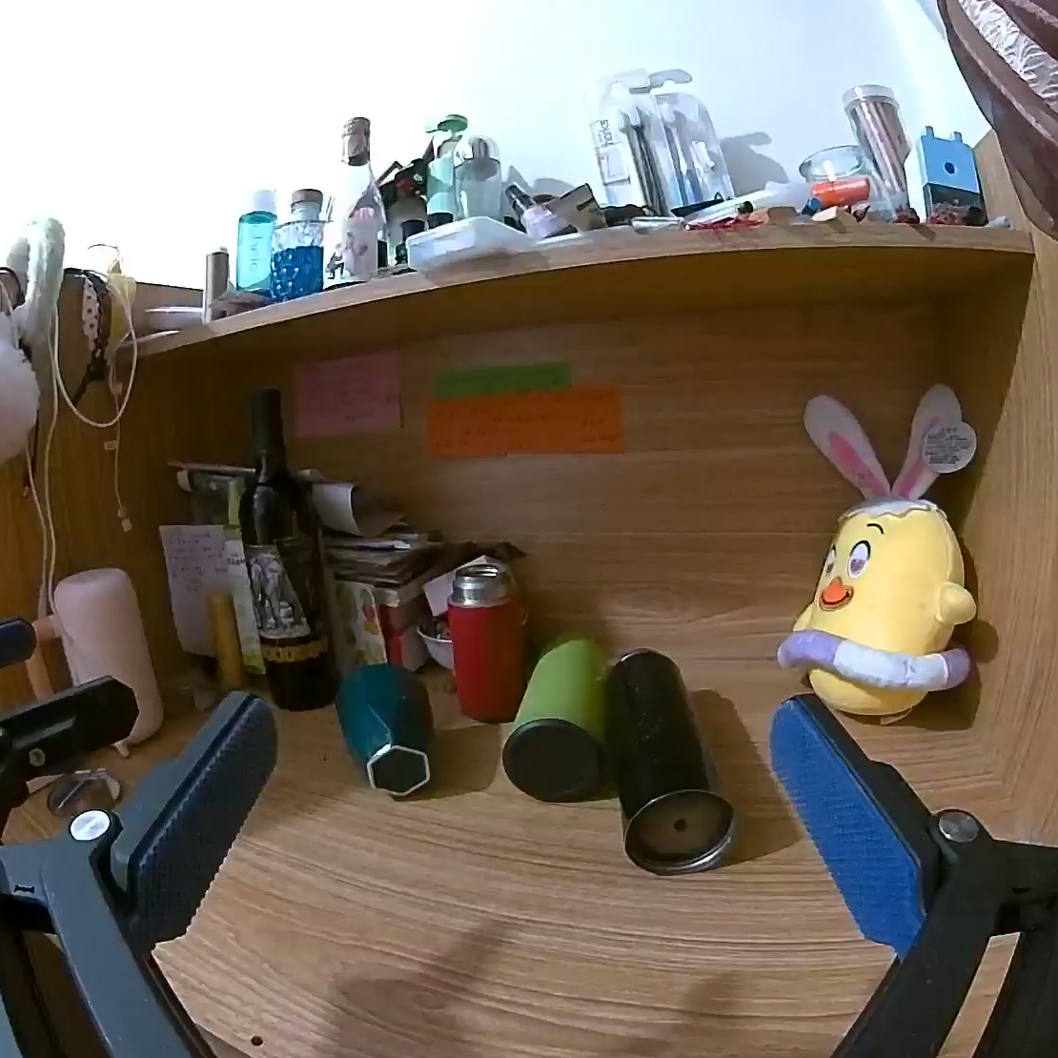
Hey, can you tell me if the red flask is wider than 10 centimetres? No
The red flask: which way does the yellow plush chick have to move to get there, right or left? Left
